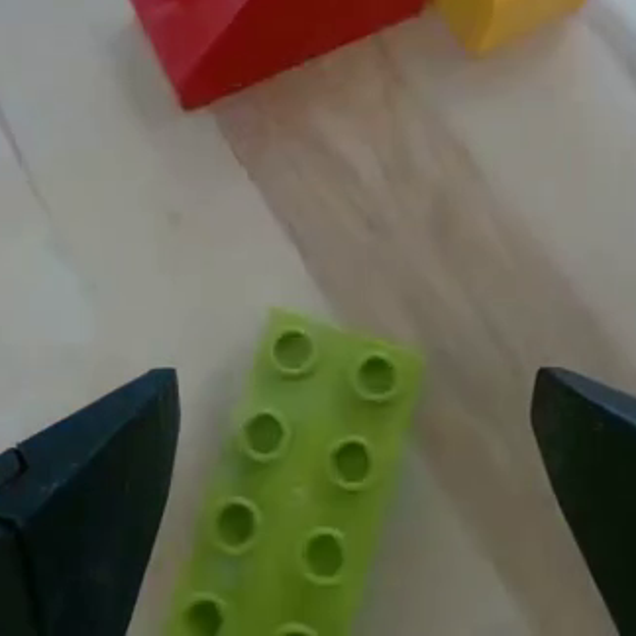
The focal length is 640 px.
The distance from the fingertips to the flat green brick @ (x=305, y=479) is 2 centimetres.
